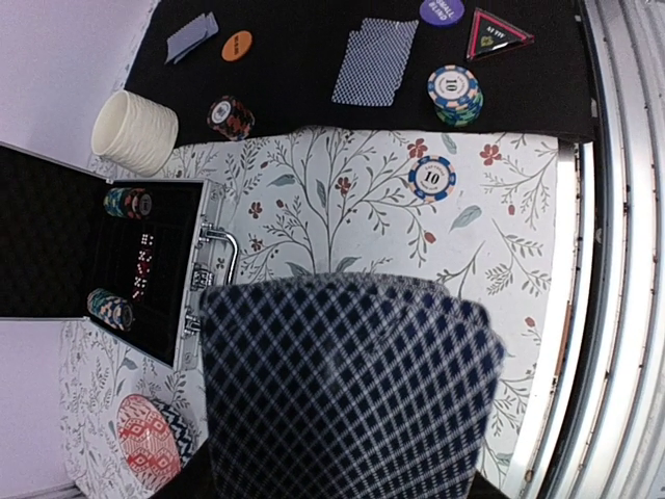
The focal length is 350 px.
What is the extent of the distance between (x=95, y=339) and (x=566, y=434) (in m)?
0.60

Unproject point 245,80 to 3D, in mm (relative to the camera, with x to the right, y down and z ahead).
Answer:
(-100, -197, 387)

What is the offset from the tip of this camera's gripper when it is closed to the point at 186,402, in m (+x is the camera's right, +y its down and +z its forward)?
(-0.164, 0.129, 0.263)

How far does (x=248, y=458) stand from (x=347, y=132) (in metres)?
0.30

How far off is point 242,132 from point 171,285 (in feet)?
0.62

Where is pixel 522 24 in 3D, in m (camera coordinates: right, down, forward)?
(0.181, -0.207, 0.254)

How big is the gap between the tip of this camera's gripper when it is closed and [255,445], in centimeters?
3.9

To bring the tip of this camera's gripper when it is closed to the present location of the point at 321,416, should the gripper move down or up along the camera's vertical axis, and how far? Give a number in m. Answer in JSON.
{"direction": "up", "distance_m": 0.022}

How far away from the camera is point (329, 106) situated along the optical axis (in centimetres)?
32.5

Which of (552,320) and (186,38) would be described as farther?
(186,38)

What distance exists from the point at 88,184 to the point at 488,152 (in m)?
0.48

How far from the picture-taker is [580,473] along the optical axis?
0.19 metres

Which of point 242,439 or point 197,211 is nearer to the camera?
point 242,439

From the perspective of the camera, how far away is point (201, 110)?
1.347 ft

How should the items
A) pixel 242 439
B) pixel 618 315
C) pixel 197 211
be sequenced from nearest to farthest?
pixel 242 439, pixel 618 315, pixel 197 211

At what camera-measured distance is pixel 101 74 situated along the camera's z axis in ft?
1.73

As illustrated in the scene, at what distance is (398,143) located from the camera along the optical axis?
298 mm

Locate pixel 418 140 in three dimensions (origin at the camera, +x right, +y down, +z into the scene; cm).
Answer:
(7.7, -9.0, 29.1)

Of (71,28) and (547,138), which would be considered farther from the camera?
(71,28)

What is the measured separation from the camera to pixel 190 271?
1.097 feet

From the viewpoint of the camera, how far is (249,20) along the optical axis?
0.41 meters

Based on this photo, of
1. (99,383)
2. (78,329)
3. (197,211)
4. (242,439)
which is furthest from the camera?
(78,329)

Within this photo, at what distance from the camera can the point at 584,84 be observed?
0.22 meters

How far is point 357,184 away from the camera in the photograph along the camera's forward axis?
0.31 meters

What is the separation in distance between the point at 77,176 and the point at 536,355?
0.54m

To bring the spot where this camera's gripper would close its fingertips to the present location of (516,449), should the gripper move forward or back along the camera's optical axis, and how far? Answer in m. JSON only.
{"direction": "forward", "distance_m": 0.125}

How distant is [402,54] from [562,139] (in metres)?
0.17
